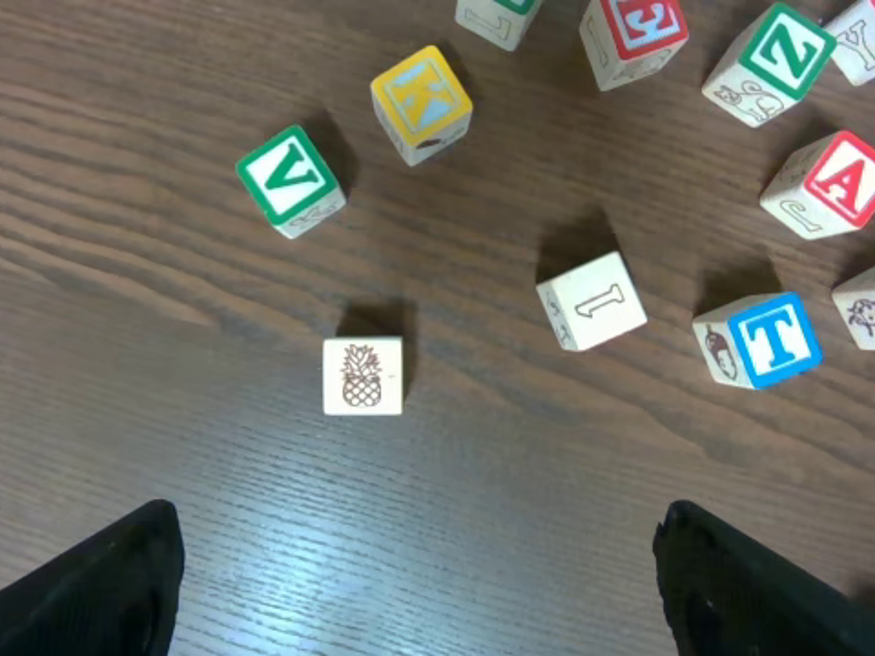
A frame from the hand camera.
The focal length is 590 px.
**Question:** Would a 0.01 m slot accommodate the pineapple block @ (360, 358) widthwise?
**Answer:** no

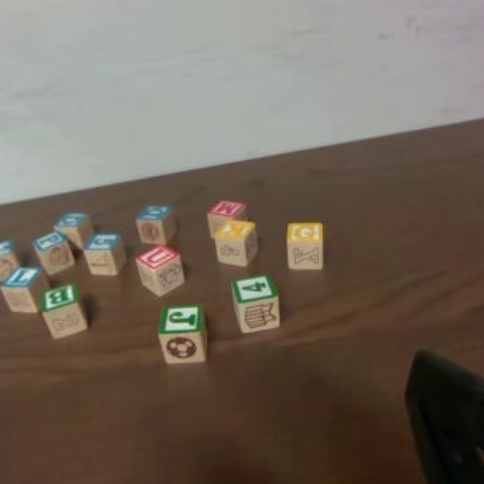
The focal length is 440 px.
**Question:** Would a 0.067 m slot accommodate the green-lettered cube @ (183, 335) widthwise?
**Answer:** yes

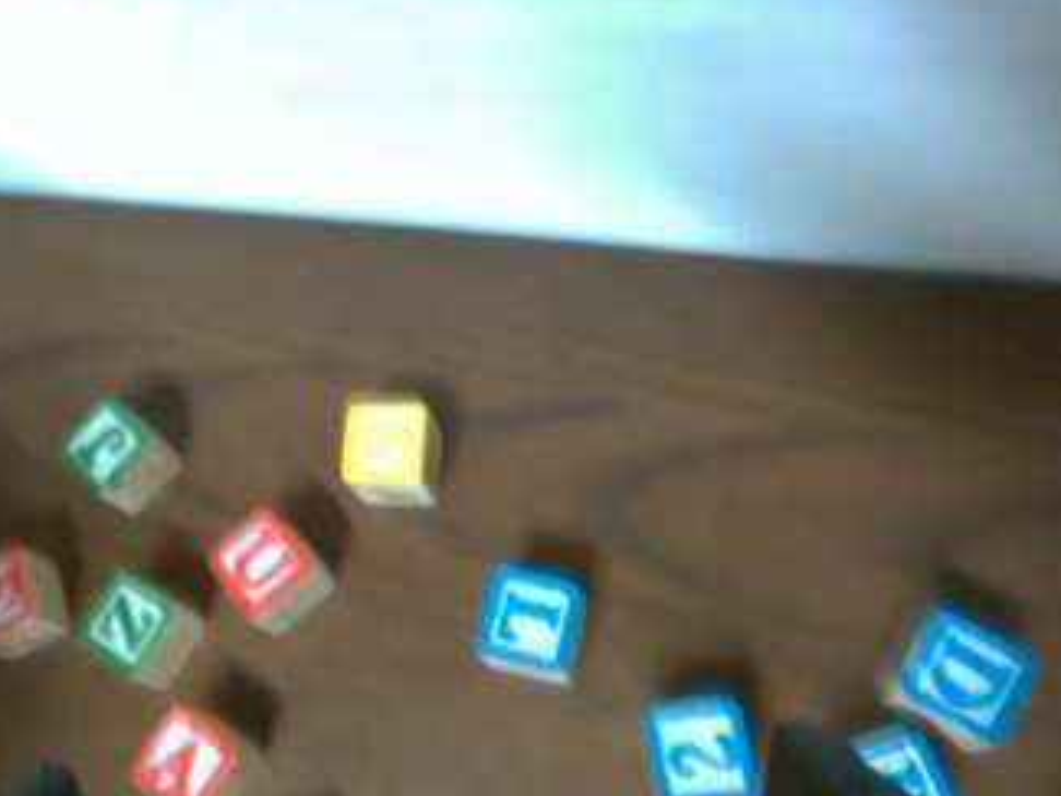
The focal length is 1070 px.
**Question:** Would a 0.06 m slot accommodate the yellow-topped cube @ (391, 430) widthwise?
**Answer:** yes

